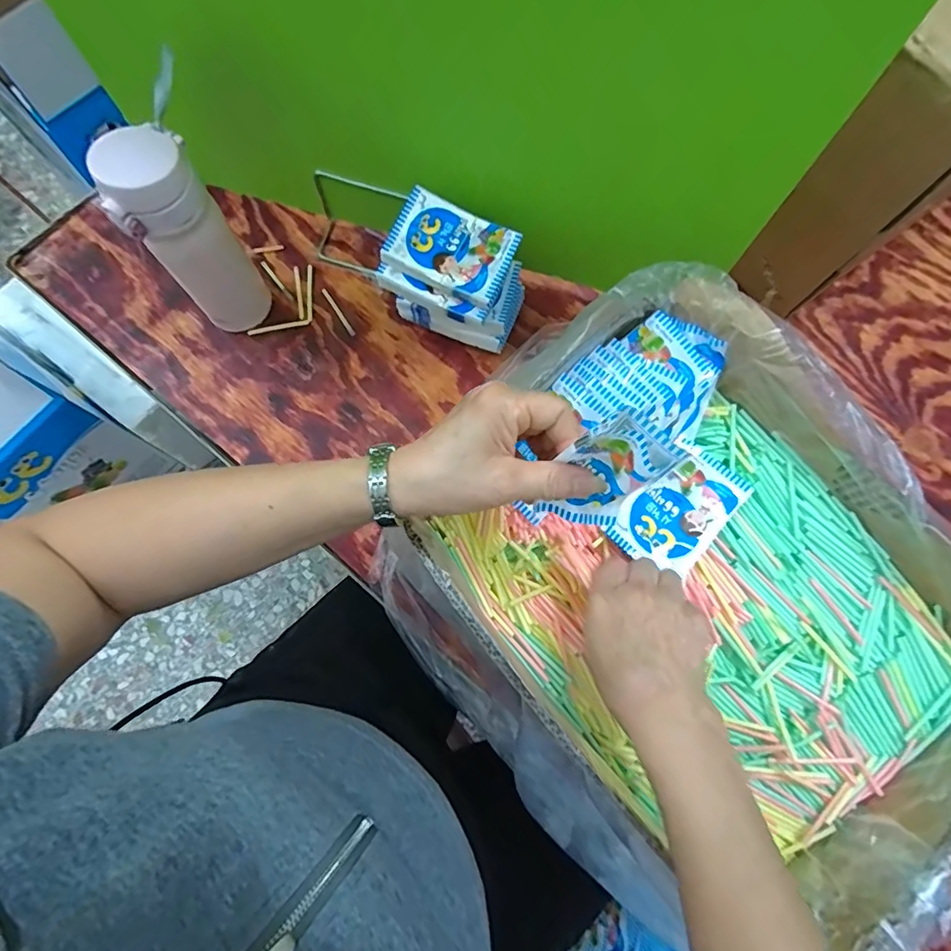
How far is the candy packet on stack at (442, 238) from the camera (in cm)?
46.6
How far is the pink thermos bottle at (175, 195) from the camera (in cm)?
46.9
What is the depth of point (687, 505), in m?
0.417
